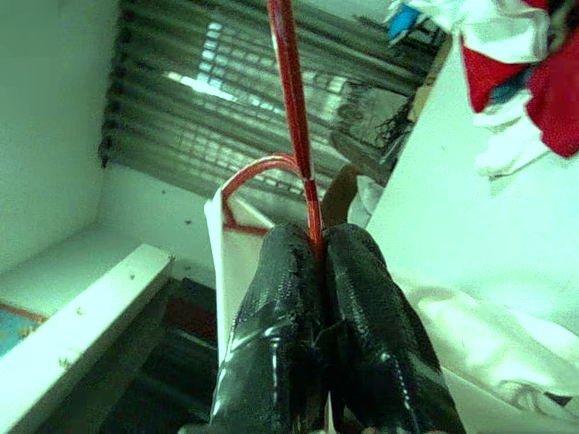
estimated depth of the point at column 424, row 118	0.820 m
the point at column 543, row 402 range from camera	0.218 m
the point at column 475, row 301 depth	0.278 m
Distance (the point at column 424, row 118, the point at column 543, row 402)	0.703 m
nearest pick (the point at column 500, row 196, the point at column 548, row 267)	the point at column 548, row 267
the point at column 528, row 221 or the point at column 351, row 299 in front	the point at column 351, row 299
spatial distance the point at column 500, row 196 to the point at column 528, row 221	0.066 m
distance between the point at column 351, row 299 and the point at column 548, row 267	0.278 m
